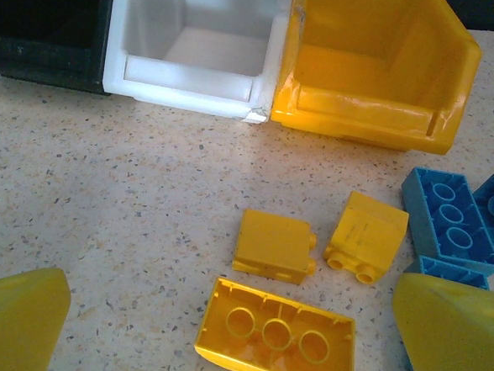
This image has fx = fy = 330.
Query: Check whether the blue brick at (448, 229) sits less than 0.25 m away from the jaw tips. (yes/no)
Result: yes
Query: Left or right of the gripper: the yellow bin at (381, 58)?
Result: Confirmed: right.
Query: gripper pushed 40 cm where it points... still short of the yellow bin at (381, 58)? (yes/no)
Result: no
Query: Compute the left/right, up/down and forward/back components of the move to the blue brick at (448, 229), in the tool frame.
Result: Shift 0.120 m to the right, 0.038 m down and 0.079 m forward.
